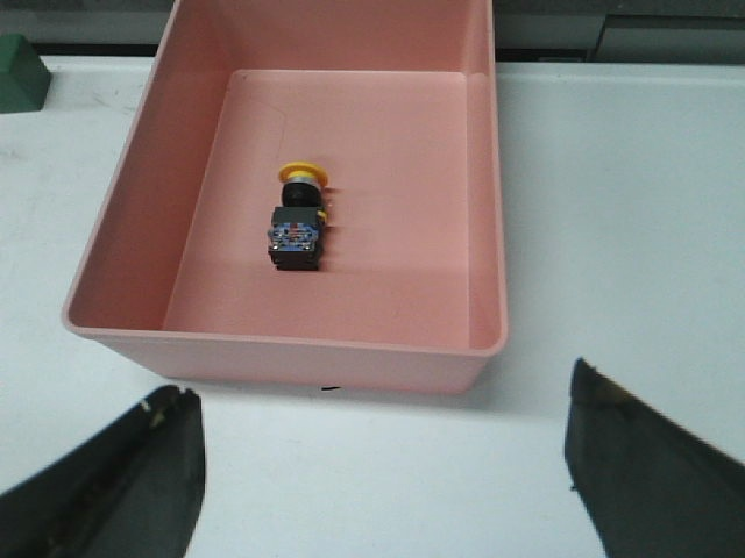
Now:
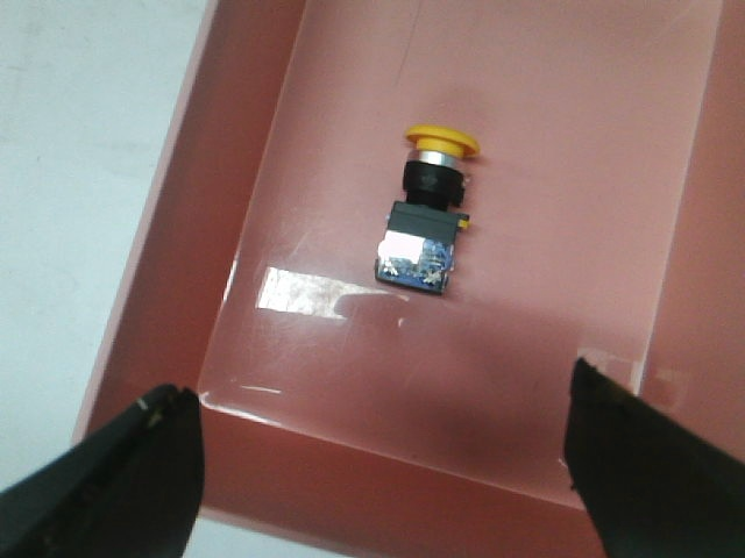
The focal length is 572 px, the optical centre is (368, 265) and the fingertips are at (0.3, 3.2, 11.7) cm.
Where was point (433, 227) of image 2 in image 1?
[302, 216]
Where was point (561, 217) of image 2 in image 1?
[392, 213]
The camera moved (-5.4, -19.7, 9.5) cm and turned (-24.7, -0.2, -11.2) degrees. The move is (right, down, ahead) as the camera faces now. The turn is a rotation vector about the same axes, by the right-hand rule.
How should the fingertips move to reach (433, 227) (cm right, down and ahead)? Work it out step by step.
Match in image 1: (302, 216)
Lens distortion: small
With the camera's turn undone = (302, 216) rotated by (24.7, 0.2, 11.2) degrees = (333, -73)
Disparity in y = -73 − 227 = -300 px
Pixels from centre = -73 − 265 = -338 px
Depth = (focal length × move down − pixels from centre × move ahead) / disparity = (572 × (-19.7) − (-338) × 9.5) / (-300) = (-11268.4 − (-3211)) / (-300) = -8057.4 / (-300) = 26.9 cm
Right of the camera = (x − centre x) × depth / focal length = (433 − 368) × 26.9 / 572 = 3.1 cm
Down from the camera = (y − centre y) × depth / focal length = (227 − 265) × 26.9 / 572 = -1.8 cm
Offset = (right, down, depth) − fingertips = (3.1, -1.8, 26.9) − (0.3, 3.2, 11.7) = (2.8, -5.0, 15.2) cm
Would the fingertips close on that exact spot? no
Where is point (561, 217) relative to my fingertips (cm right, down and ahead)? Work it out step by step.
Match in image 1: (392, 213)
Lens distortion: small
With the camera's turn undone = (392, 213) rotated by (24.7, 0.2, 11.2) degrees = (435, -55)
Disparity in y = -55 − 217 = -272 px
Pixels from centre = -55 − 265 = -320 px
Depth = (focal length × move down − pixels from centre × move ahead) / disparity = (572 × (-19.7) − (-320) × 9.5) / (-272) = (-11268.4 − (-3040)) / (-272) = -8228.4 / (-272) = 30.3 cm
Right of the camera = (x − centre x) × depth / focal length = (561 − 368) × 30.3 / 572 = 10.2 cm
Down from the camera = (y − centre y) × depth / focal length = (217 − 265) × 30.3 / 572 = -2.5 cm
Offset = (right, down, depth) − fingertips = (10.2, -2.5, 30.3) − (0.3, 3.2, 11.7) = (9.9, -5.7, 18.6) cm
Would the fingertips close on that exact spot? no
